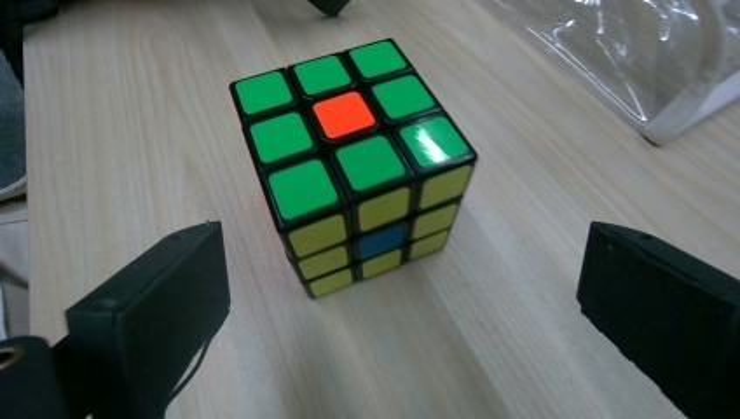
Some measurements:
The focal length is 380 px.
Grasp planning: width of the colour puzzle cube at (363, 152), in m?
Somewhere near 0.055 m.
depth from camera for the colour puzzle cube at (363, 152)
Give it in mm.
Roughly 102 mm.
